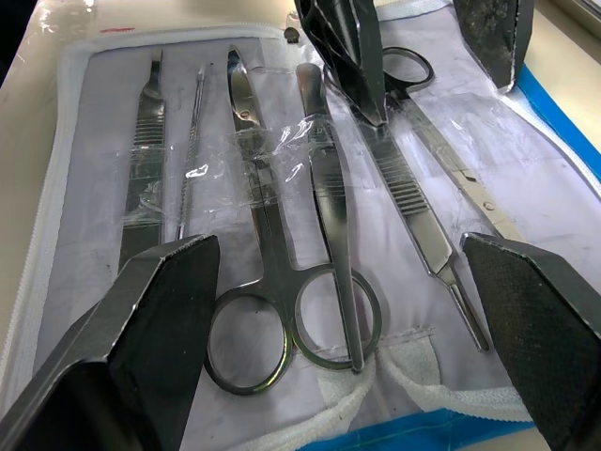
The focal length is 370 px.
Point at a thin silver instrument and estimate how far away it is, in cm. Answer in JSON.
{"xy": [143, 223], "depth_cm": 10.8}
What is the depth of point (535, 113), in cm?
13.6
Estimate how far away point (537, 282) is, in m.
0.07
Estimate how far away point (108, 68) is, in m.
0.15
